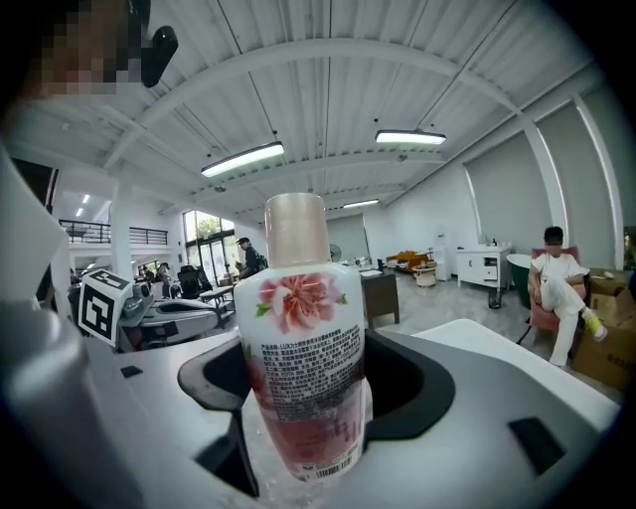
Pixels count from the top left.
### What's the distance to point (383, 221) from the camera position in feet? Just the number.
17.2

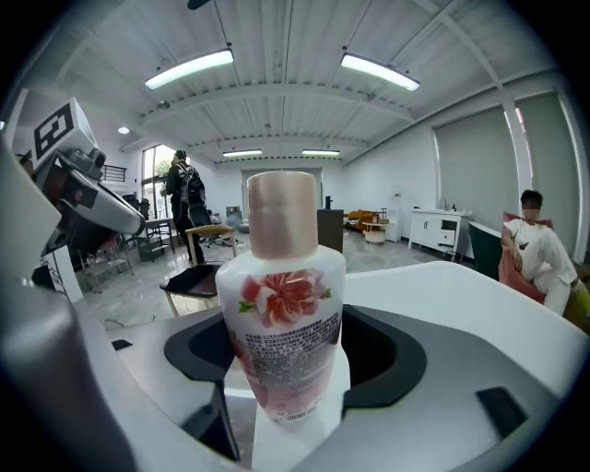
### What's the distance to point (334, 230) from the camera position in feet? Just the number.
4.9

